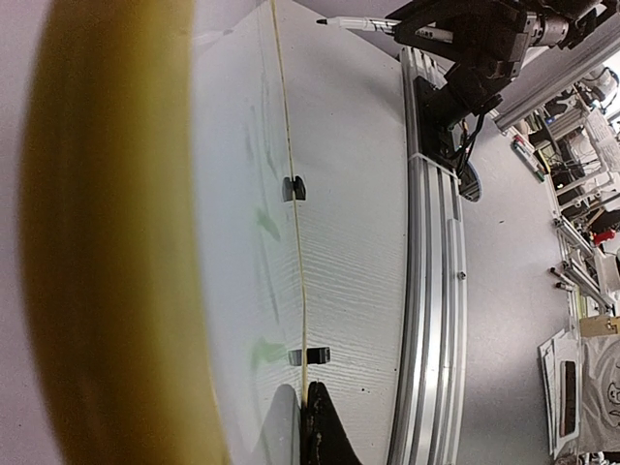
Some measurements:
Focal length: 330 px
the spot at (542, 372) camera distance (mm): 427
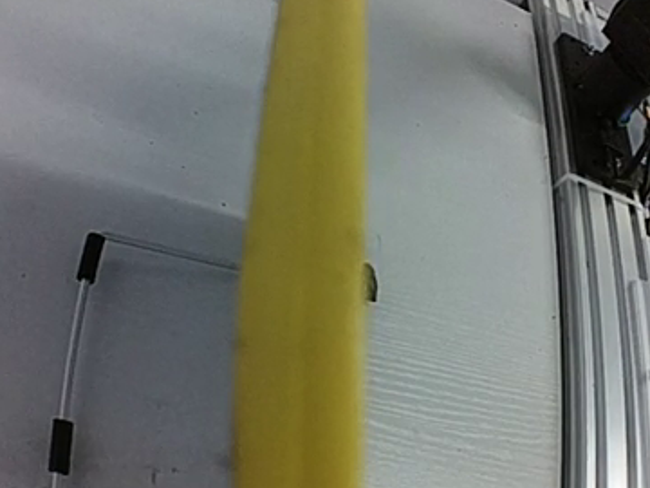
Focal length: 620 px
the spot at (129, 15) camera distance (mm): 434
